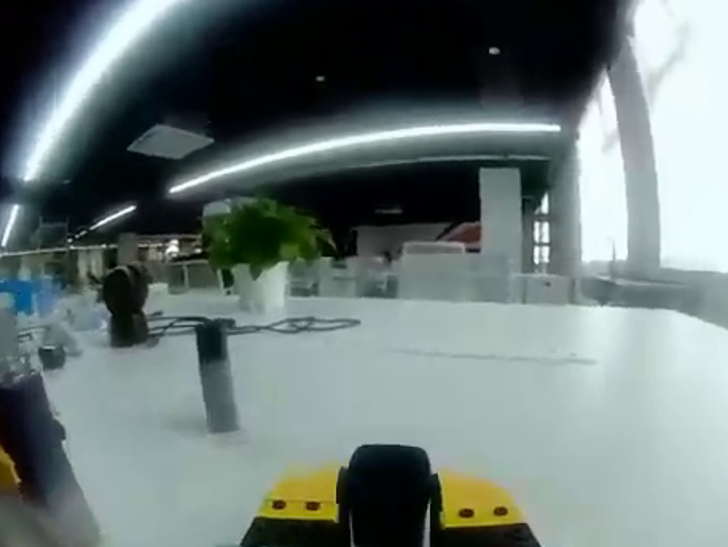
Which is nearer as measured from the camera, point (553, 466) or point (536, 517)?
point (536, 517)

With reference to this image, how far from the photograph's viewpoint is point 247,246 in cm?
82.5

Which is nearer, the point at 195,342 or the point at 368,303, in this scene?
the point at 195,342

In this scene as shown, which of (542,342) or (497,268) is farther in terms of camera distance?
(497,268)

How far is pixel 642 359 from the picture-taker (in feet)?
1.050

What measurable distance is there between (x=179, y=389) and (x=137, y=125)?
3898 mm

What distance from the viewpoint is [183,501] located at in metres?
0.140

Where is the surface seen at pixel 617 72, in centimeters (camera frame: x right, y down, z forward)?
(164.4, -146.1, 152.8)

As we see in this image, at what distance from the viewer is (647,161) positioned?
1370 mm

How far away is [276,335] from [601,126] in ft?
9.542

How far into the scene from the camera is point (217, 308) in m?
0.951

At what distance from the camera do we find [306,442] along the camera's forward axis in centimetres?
21.8

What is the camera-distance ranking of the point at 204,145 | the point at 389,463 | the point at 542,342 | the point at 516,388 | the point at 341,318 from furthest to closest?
the point at 204,145, the point at 341,318, the point at 542,342, the point at 516,388, the point at 389,463

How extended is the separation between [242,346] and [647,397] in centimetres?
53.2

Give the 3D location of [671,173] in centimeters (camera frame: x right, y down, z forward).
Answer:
(147.9, -56.3, 110.5)

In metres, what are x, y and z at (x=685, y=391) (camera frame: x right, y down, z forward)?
(0.320, 0.109, 0.208)

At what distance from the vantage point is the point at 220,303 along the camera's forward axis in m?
1.040

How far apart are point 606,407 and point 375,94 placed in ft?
11.141

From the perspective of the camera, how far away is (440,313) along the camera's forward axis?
0.739 metres

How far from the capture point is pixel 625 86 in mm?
1470

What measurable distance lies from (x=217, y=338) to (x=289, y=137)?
4051 millimetres

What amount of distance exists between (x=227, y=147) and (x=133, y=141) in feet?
4.216

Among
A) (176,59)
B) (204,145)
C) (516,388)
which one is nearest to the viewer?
(516,388)
